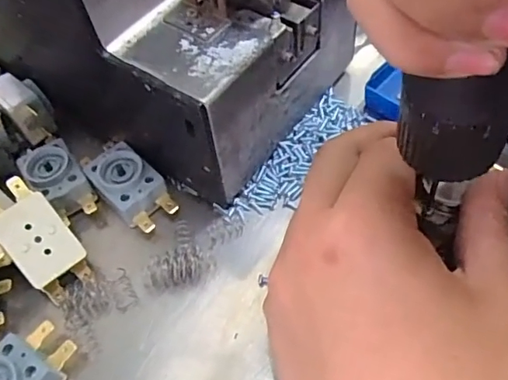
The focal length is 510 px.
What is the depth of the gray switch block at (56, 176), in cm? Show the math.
Opposite edges: (45, 143), (91, 213)
Physical span: about 4.3 cm
Span in the image = sqrt((91 - 45)^2 + (213 - 143)^2) = 84 px
Depth = focal length * physical span / span in the image = 510 * 4.3 / 84 = 26.1 cm
